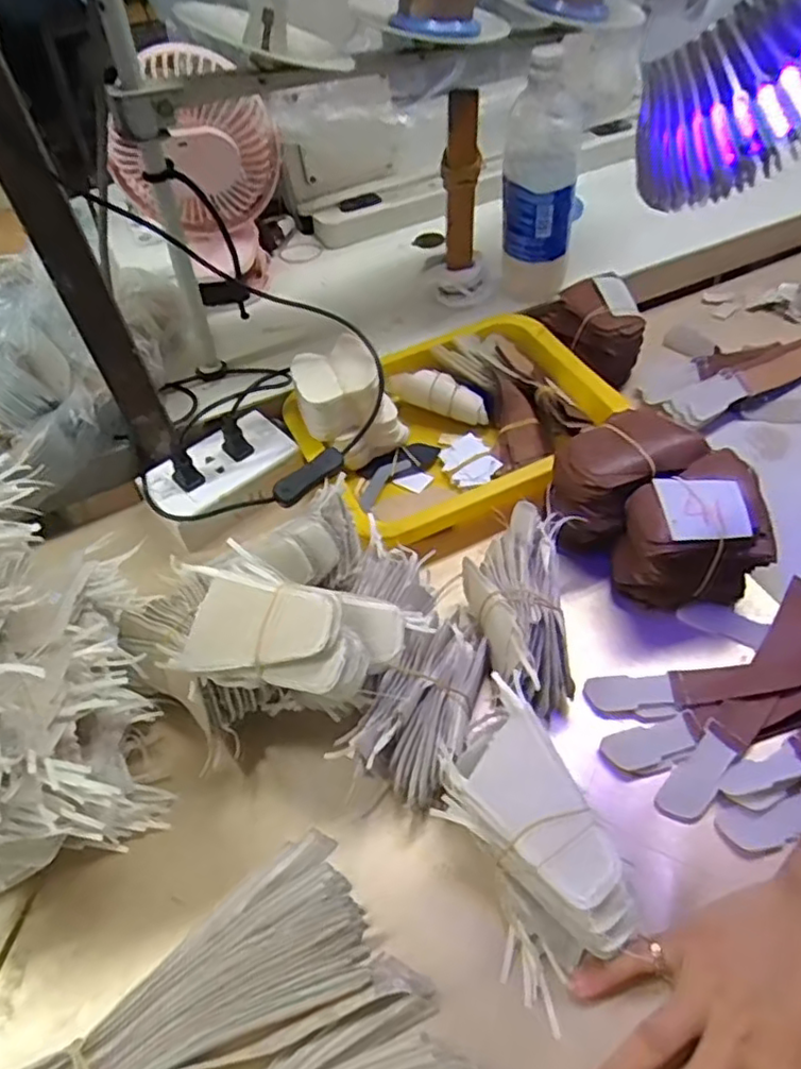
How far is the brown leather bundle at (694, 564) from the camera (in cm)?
47.0
